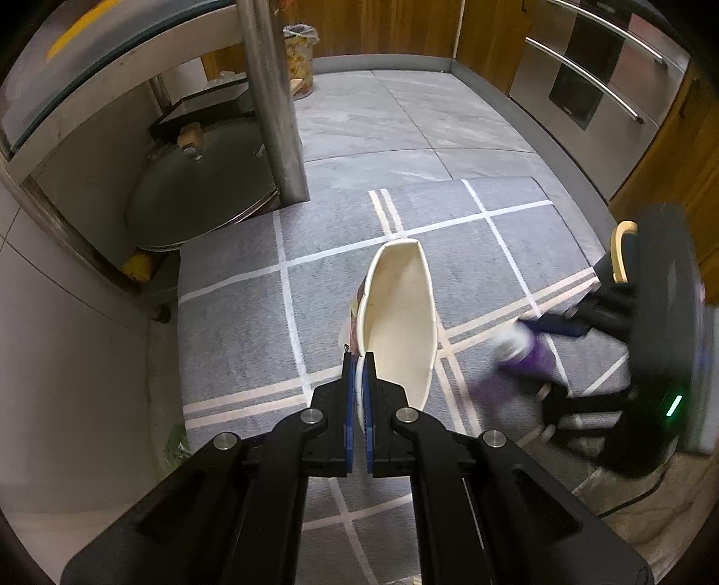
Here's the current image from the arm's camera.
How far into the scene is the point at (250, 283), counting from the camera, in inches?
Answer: 10.5in
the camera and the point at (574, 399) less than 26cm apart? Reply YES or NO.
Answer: YES
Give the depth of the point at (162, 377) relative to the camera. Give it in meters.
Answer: 0.432m
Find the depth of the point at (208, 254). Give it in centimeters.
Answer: 28.3cm
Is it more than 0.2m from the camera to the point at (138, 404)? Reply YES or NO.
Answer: YES
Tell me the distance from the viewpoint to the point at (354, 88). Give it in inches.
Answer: 36.1in
